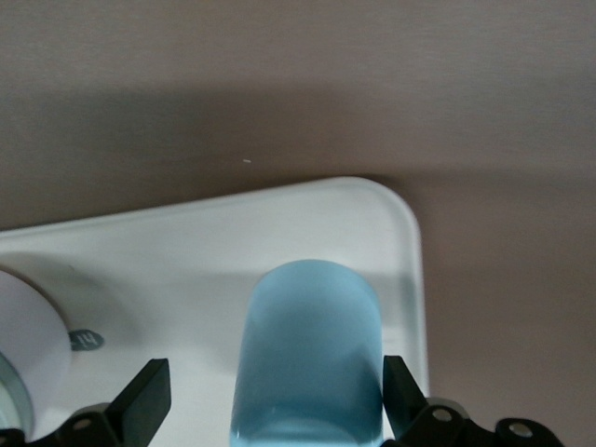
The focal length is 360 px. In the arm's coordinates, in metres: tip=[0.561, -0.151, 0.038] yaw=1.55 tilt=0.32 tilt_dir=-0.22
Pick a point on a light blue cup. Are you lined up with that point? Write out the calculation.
Light blue cup: at (309, 379)
Spot straight below the gripper: (287, 309)
Offset right in the image ≈ 0.016 m
Offset up in the image ≈ 0.022 m, after correcting for the viewing angle (in raw pixels, the point is below the landing spot)
Image right, in the arm's axes = (cos(yaw), sin(yaw)) = (cos(1.55), sin(1.55)) = (0.021, 1.000)
Image up, in the arm's axes = (-sin(yaw), cos(yaw)) = (-1.000, 0.021)
Move = offset right × image right + offset up × image up = 0.016 × (0.021, 1.000) + 0.022 × (-1.000, 0.021) = (-0.022, 0.016) m
New position = tip + move = (0.561, -0.151) + (-0.022, 0.016) = (0.539, -0.135) m
Length of the move = √((-0.022)² + 0.016²) = 0.027 m
Lined up (within 0.02 m)? 0.027 ≥ 0.02, so no
